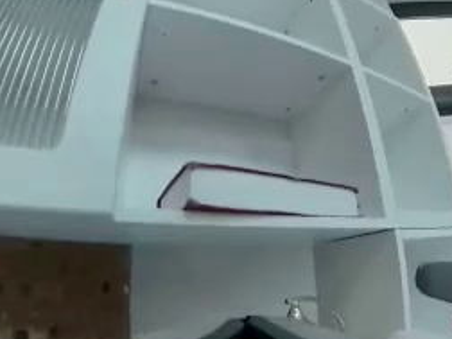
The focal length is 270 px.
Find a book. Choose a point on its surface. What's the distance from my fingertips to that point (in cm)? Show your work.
Where the fingertips would meet: at (252, 312), depth ≈ 11.0 cm
Book: at (199, 189), depth ≈ 27.9 cm
Forward = object depth − fingertip depth = 27.9 − 11.0 = 16.9 cm
Right of the fingertips ≈ -4.3 cm
Down from the fingertips ≈ -5.3 cm
Total distance = √(forward² + right² + down²) = √(16.9² + (-4.3)² + (-5.3)²) = 18.2 cm
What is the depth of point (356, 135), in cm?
47.3
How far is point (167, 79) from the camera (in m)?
0.518
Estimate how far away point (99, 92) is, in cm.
26.2
